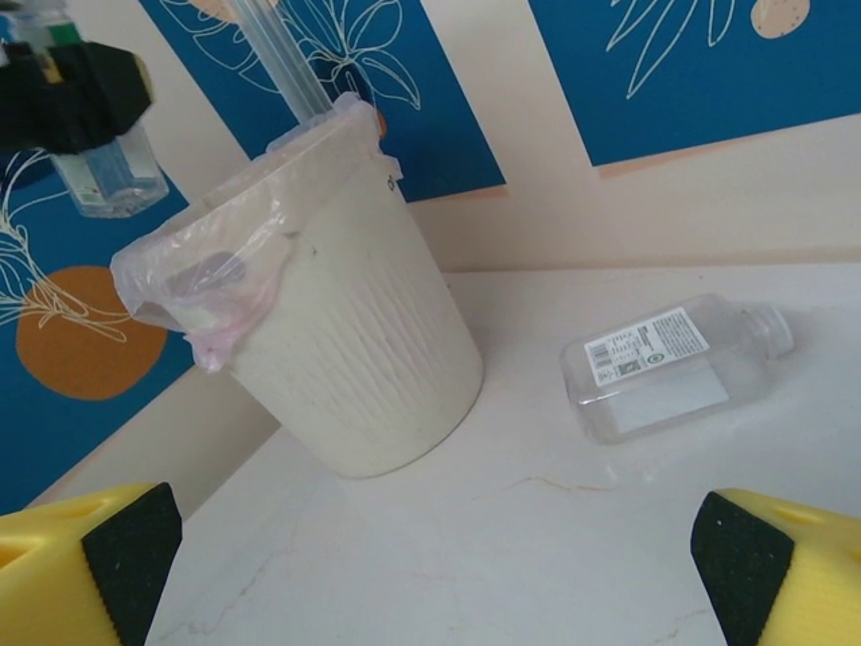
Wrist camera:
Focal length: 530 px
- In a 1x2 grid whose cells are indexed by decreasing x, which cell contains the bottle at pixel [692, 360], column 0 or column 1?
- Column 0
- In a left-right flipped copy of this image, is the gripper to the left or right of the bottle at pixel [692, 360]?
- Right
